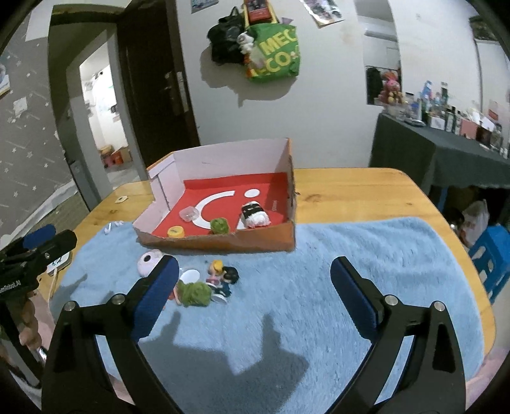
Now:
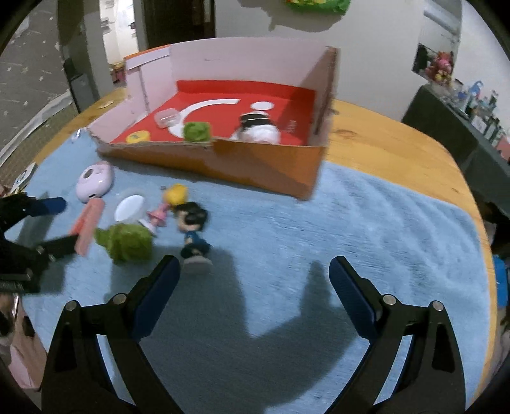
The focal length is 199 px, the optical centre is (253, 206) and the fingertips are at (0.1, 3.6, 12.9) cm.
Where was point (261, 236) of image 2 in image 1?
[271, 275]
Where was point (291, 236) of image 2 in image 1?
[287, 271]
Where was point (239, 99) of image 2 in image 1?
[234, 191]
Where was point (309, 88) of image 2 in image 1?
[282, 171]
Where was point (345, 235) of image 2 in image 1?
[319, 263]
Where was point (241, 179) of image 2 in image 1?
[252, 248]
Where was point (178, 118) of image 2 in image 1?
[197, 213]
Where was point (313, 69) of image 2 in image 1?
[281, 158]
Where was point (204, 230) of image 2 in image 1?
[239, 279]
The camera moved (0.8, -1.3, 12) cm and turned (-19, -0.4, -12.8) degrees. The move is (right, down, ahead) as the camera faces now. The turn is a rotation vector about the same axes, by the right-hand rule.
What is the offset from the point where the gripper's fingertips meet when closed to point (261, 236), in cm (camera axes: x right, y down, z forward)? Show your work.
Same point in image 1: (271, 275)
Lens distortion: too large to triangulate
Depth by eye ≈ 14.0 cm
Right of the camera = (x - centre x) * depth / focal length = (261 - 253) * 14.0 / 199 = 0.6 cm
Down from the camera = (y - centre y) * depth / focal length = (236 - 206) * 14.0 / 199 = 2.1 cm
From the fingertips = (right, down, depth) - fingertips = (0.6, 2.1, 14.0) - (0.1, 3.6, 12.9) = (0.5, -1.5, 1.1) cm
Would closing now pinch that exact spot? maybe
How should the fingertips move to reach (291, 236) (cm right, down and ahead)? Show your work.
Same point in image 1: (287, 271)
Lens distortion: too large to triangulate
Depth by eye ≈ 13.9 cm
Right of the camera = (x - centre x) * depth / focal length = (291 - 253) * 13.9 / 199 = 2.7 cm
Down from the camera = (y - centre y) * depth / focal length = (236 - 206) * 13.9 / 199 = 2.1 cm
From the fingertips = (right, down, depth) - fingertips = (2.7, 2.1, 13.9) - (0.1, 3.6, 12.9) = (2.6, -1.5, 1.0) cm
Would closing now pinch that exact spot? maybe
